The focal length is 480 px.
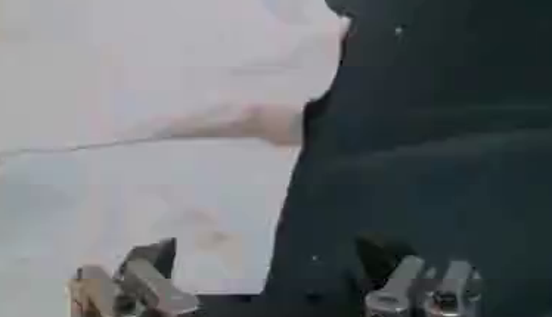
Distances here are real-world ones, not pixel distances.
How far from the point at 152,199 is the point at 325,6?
274 millimetres

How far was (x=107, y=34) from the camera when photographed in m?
0.429

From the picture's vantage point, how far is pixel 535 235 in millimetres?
266

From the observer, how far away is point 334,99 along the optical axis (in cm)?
35.8

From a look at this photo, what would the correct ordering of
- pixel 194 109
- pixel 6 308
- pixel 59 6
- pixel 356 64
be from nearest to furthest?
pixel 6 308 < pixel 194 109 < pixel 356 64 < pixel 59 6

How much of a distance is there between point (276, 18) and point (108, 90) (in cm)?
17.2

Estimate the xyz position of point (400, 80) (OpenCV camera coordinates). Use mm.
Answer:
(96, -61, 376)

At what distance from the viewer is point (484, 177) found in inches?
11.73

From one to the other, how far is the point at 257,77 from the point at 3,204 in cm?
19.6

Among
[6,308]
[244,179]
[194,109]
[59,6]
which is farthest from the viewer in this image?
[59,6]

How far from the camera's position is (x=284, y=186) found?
0.287 metres

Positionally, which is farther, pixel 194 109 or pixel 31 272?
pixel 194 109

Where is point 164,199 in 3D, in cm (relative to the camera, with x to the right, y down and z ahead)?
(-6.5, 2.4, 27.8)

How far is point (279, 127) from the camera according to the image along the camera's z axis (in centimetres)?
32.6

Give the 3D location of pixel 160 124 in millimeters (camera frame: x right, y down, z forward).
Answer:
(-81, -24, 330)

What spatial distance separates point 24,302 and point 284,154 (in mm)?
167

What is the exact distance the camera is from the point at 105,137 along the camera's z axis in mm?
322

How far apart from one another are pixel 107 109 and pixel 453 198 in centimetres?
24.1

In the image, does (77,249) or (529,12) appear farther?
(529,12)

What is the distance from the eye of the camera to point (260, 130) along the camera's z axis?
327 mm

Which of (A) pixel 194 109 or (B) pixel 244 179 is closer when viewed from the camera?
(B) pixel 244 179

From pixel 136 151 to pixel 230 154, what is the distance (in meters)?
0.063

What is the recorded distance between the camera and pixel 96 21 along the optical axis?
0.450m
